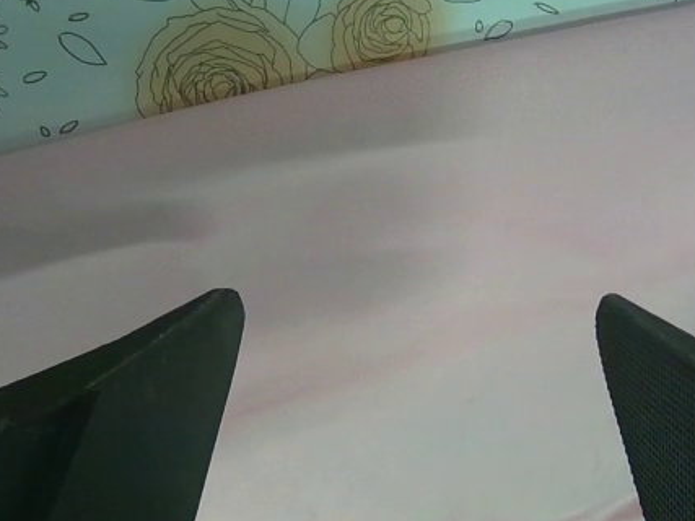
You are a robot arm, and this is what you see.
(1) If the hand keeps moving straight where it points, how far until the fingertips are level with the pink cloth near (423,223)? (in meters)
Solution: 0.047 m.
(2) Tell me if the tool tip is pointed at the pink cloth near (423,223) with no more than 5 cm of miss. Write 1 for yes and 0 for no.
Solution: 1
